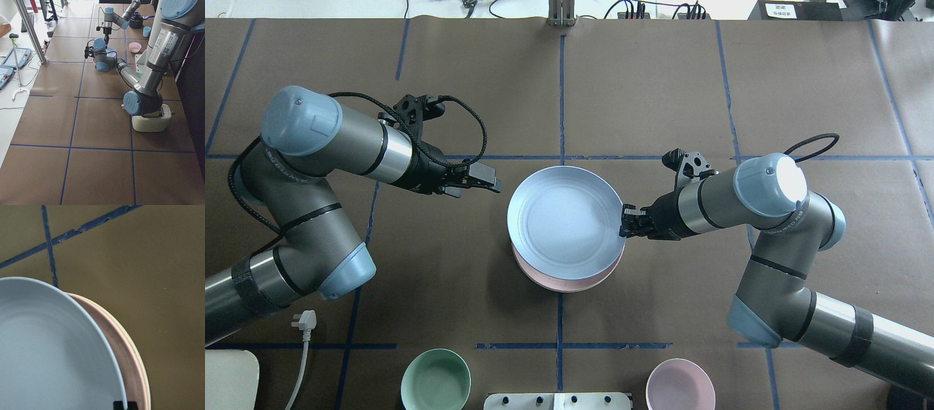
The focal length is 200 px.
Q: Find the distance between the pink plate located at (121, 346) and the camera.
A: around 0.195m
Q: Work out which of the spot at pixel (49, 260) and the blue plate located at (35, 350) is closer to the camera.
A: the blue plate located at (35, 350)
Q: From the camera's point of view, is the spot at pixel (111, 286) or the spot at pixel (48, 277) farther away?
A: the spot at pixel (48, 277)
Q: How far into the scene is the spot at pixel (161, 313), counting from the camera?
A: around 0.206m
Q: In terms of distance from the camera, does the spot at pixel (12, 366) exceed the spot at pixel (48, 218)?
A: no
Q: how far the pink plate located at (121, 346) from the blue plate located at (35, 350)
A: around 0.096m
